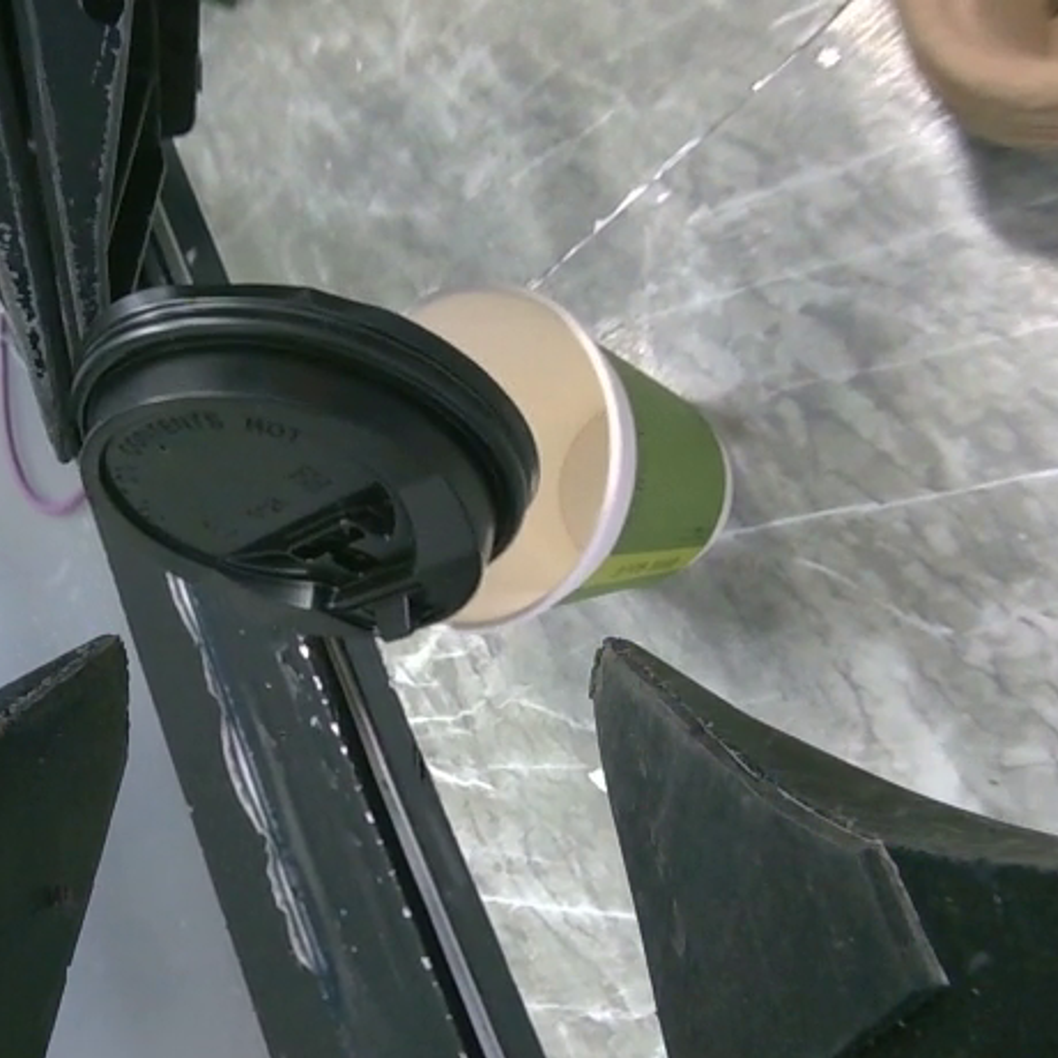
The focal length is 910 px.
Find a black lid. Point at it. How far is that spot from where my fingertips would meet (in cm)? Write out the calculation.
Where the fingertips would meet: at (362, 659), depth ≈ 14.9 cm
Black lid: at (302, 449), depth ≈ 15.1 cm
Forward = object depth - fingertip depth = 15.1 - 14.9 = 0.2 cm
Right of the fingertips ≈ -1.0 cm
Down from the fingertips ≈ -3.5 cm
Straight-line distance = √(forward² + right² + down²) = √(0.2² + (-1.0)² + (-3.5)²) = 3.6 cm
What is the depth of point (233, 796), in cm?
44.2
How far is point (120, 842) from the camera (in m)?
0.51
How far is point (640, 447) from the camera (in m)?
0.21
